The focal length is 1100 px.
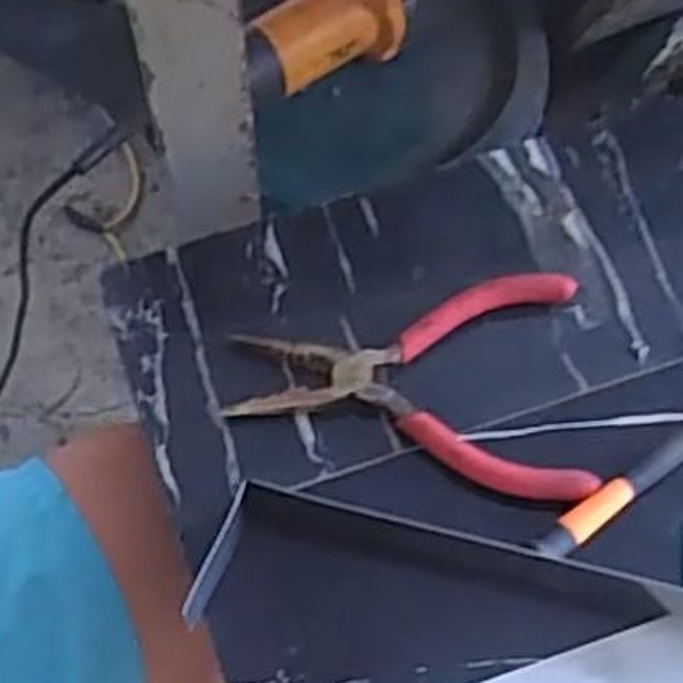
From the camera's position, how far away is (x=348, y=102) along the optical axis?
2.957 feet

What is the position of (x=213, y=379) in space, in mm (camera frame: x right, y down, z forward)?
(-53, 16, 456)

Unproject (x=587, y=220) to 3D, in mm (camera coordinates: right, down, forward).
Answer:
(110, -53, 499)

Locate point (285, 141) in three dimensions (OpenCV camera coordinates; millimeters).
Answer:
(-42, -149, 861)

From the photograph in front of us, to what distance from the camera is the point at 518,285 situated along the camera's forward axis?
0.47 m

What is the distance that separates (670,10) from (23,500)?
66.6cm

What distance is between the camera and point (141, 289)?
47.8cm

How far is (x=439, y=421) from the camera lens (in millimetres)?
438

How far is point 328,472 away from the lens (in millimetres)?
436

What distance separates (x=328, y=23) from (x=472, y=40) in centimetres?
12.6

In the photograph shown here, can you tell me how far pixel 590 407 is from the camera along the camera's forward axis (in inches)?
17.82

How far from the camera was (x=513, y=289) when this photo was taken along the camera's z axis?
47.0 centimetres

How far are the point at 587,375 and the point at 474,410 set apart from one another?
51 millimetres

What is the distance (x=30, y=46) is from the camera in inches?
51.49

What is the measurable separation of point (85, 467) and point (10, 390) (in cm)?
63.0

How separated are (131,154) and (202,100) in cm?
68.2

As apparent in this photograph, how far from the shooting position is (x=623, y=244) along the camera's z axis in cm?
49.3

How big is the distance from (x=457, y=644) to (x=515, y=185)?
215mm
